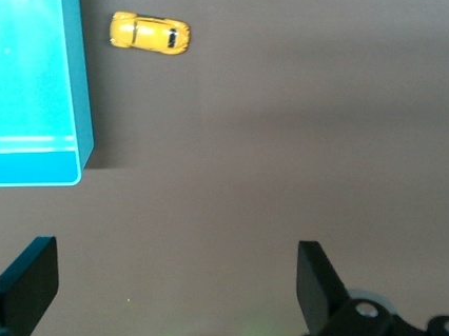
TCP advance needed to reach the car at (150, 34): 0.385 m
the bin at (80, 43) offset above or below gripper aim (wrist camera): 0.117 m up
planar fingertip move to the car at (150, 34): 0.060 m to the left, 0.128 m up
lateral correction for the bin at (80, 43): left
